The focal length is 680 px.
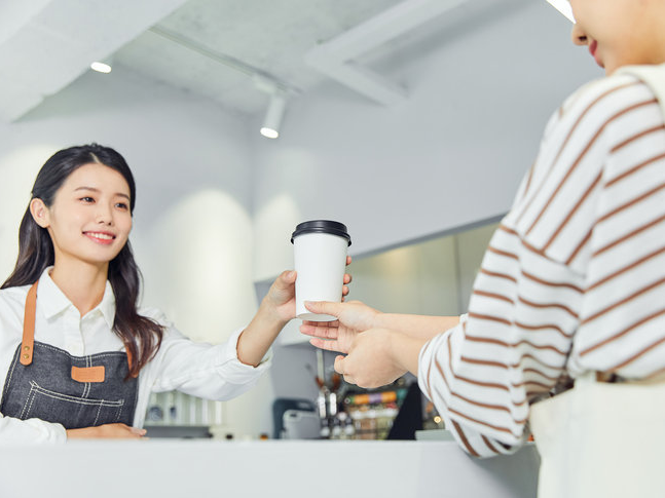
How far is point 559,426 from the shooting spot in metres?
0.53

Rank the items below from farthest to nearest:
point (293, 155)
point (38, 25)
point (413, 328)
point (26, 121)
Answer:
1. point (293, 155)
2. point (26, 121)
3. point (38, 25)
4. point (413, 328)

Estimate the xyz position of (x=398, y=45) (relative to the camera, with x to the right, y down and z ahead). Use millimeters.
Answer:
(349, -1079, 3607)

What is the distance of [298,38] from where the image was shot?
3643 millimetres

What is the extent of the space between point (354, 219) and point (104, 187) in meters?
2.13

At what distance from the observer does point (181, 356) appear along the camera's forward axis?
161 cm

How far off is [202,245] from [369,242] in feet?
3.54

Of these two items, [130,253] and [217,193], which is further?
[217,193]

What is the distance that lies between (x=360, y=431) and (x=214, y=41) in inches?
97.9

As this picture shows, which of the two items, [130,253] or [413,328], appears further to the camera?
[130,253]

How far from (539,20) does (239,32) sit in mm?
1529

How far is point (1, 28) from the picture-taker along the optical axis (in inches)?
104

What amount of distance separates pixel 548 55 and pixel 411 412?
169 centimetres

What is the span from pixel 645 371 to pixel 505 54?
2931 mm

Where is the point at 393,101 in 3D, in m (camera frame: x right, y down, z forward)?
(0.32, -0.78, 3.57)

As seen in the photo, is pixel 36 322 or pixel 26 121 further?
pixel 26 121

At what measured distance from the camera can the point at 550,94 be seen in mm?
2912

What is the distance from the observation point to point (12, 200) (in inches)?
128

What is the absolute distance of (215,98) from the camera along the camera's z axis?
14.2 ft

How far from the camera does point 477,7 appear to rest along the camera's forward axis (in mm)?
3255

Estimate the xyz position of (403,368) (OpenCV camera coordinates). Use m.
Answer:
(0.08, 0.13, 0.74)

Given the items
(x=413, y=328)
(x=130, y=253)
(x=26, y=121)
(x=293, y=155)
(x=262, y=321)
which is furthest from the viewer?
(x=293, y=155)

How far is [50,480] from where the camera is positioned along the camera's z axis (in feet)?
1.50
